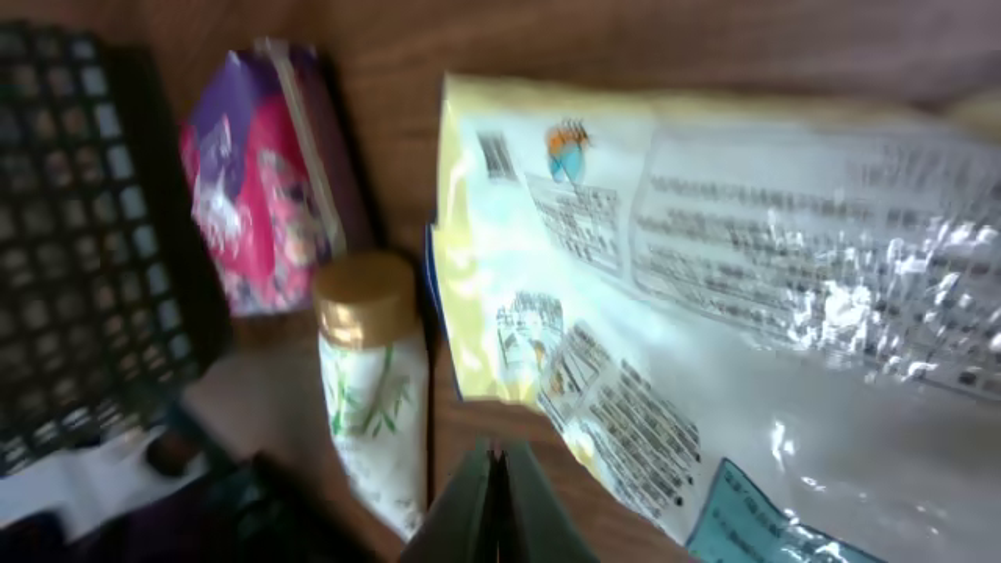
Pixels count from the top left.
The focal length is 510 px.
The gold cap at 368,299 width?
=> 4.6 cm.
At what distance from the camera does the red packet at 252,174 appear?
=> 23.9 cm.
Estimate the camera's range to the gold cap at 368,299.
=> 22.8 cm.
